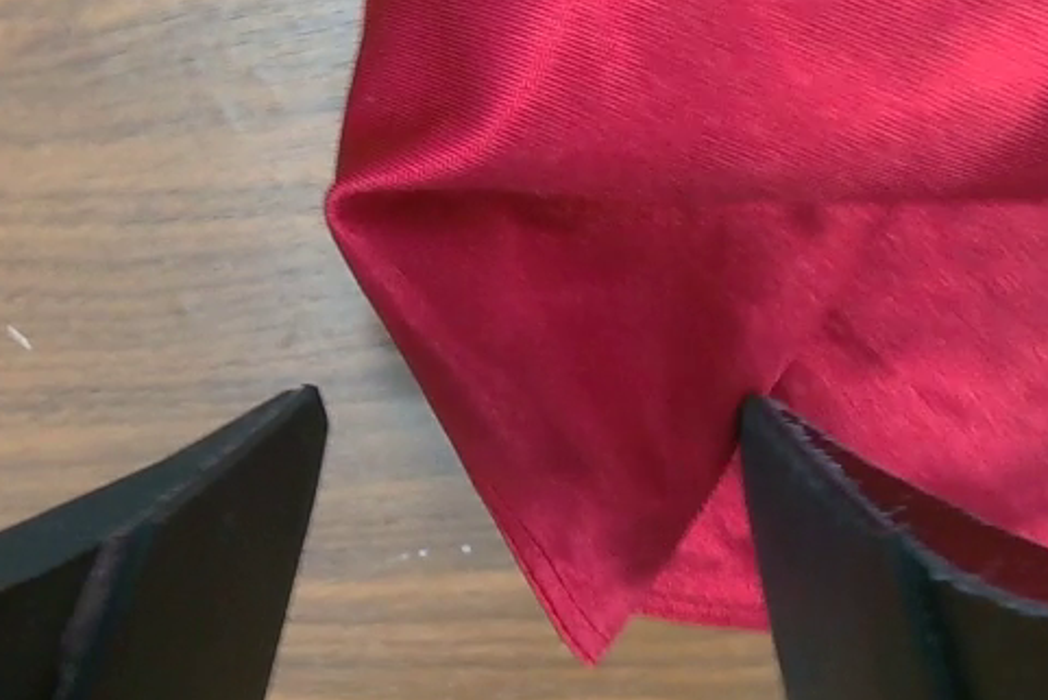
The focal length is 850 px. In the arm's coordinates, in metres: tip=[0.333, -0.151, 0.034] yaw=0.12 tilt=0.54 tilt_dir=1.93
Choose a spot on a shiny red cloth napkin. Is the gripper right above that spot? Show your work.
Shiny red cloth napkin: pixel (815, 73)
Going straight down, the gripper lands at: (529, 415)
Offset right in the image ≈ 0.042 m
Offset up in the image ≈ 0.060 m
Image right, in the arm's axes = (cos(yaw), sin(yaw)) = (cos(0.12), sin(0.12)) = (0.993, 0.120)
Image up, in the arm's axes = (-sin(yaw), cos(yaw)) = (-0.120, 0.993)
Move = offset right × image right + offset up × image up = 0.042 × (0.993, 0.120) + 0.060 × (-0.120, 0.993) = (0.035, 0.065) m
Goal = tip + move = (0.333, -0.151) + (0.035, 0.065) = (0.368, -0.086) m
Distance to move = √(0.035² + 0.065²) = 0.074 m
Lined up (within 0.02 m)? 0.074 ≥ 0.02, so no
